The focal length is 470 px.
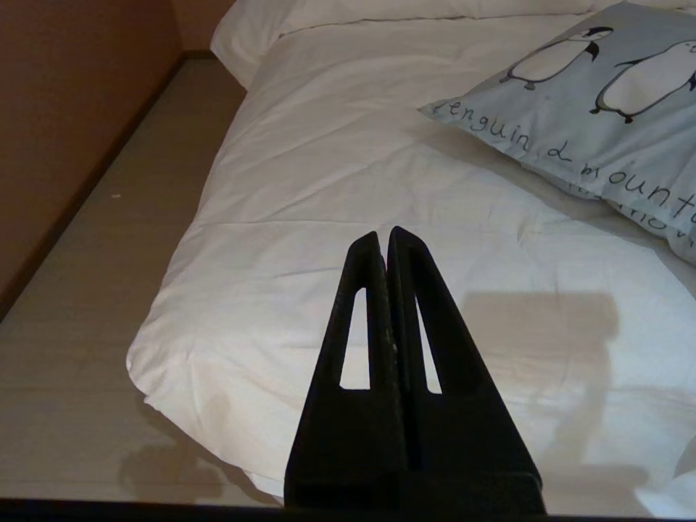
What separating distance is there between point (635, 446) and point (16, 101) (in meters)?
1.58

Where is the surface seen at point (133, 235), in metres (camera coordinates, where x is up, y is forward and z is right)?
(0.080, 1.456, -0.671)

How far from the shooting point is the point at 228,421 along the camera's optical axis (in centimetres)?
47.1

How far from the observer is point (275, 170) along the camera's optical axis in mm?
611

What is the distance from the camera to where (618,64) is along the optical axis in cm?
50.1

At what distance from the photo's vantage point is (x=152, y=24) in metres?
2.04

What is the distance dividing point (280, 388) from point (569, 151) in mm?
393

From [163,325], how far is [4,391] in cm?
93.2

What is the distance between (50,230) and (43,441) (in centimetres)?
69.1

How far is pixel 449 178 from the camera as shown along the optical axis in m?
0.59

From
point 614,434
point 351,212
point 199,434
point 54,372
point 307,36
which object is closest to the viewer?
point 614,434

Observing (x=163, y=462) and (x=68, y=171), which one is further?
(x=68, y=171)

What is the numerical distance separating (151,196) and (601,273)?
4.783 ft

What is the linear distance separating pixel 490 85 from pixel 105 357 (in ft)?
3.52

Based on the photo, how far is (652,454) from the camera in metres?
0.40

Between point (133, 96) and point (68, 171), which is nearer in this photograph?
point (68, 171)

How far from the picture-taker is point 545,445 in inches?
16.08

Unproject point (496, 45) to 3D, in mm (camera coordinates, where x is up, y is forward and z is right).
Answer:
(423, 926, 290)

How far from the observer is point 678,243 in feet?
1.46

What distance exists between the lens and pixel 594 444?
406 millimetres

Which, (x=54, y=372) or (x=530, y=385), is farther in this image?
(x=54, y=372)

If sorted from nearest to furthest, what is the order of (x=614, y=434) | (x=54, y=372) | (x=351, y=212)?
(x=614, y=434)
(x=351, y=212)
(x=54, y=372)

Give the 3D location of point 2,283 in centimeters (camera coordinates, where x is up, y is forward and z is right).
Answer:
(-6.1, 126.0, -94.3)
